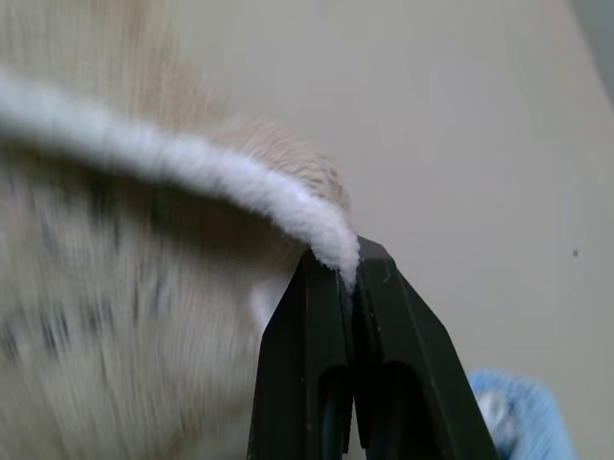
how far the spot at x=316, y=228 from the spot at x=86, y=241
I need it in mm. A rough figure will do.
approx. 49mm
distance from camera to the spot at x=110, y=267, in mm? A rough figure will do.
approx. 81mm
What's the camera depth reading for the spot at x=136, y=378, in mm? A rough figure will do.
approx. 82mm
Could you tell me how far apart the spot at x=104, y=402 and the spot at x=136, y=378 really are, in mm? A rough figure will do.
approx. 7mm
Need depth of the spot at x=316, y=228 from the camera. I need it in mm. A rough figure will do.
approx. 72mm
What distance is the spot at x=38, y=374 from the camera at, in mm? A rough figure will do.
approx. 75mm
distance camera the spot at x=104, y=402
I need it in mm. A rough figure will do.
approx. 79mm
